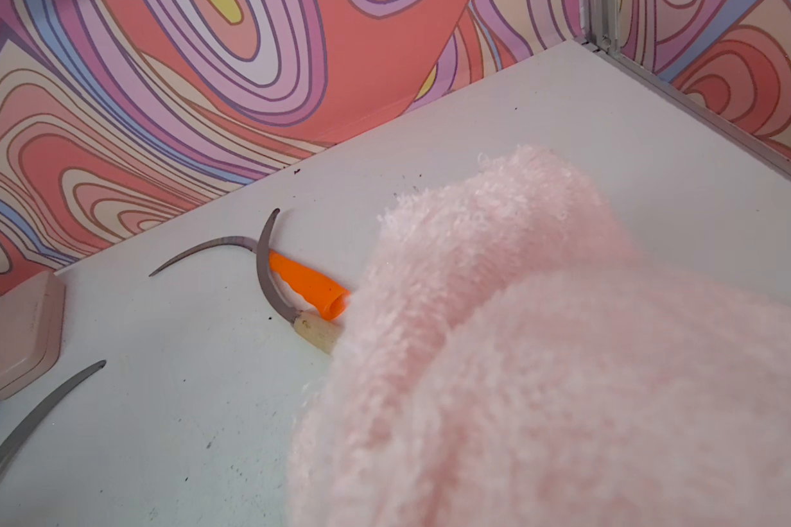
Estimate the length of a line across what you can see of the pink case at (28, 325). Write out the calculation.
Physical size ≈ 15.2 cm
Endpoints: (6, 398), (46, 272)
Size in the image = √((46 - 6)² + (398 - 272)²) = 132 px
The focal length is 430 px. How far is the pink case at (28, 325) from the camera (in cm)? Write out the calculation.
Distance = focal length × physical size / size in the image = 430 × 15.2 / 132 = 49.5 cm
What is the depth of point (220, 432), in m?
0.349
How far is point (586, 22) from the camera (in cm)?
62.0
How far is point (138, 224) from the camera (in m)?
0.646
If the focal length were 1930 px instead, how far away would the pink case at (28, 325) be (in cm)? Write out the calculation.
Distance = focal length × physical size / size in the image = 1930 × 15.2 / 132 = 222.2 cm
